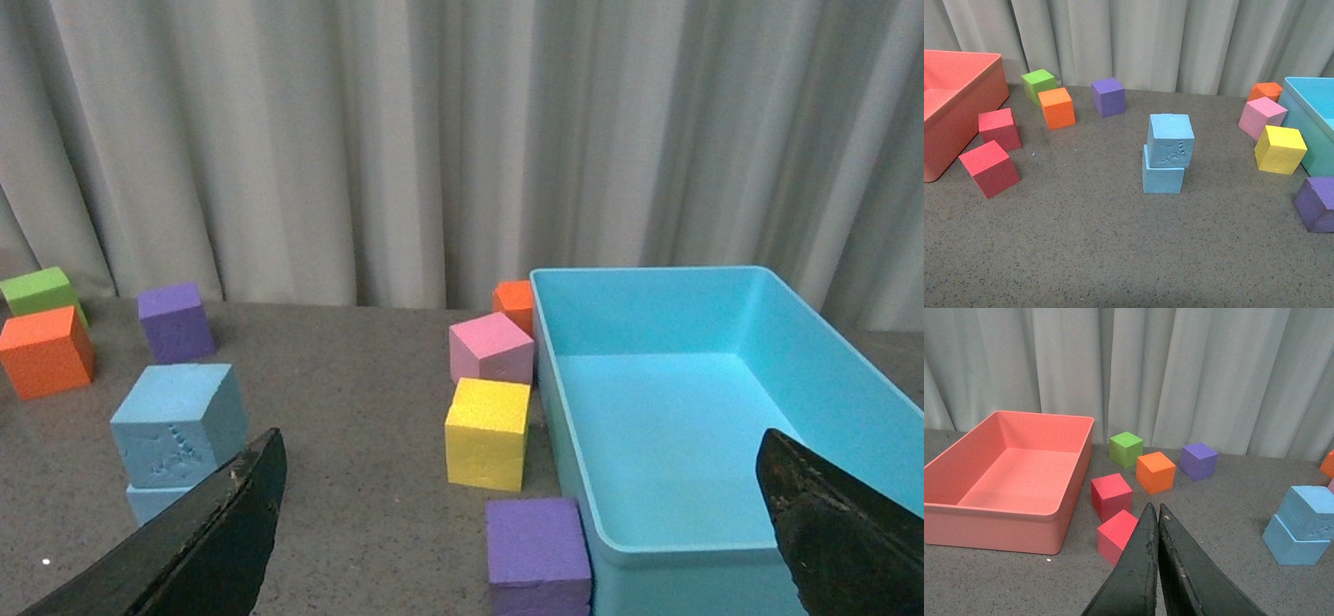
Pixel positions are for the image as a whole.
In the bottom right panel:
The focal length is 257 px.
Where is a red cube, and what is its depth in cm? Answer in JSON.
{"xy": [1115, 534], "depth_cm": 37.7}
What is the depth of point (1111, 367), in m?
0.603
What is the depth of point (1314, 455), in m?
0.706
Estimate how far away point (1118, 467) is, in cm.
62.6
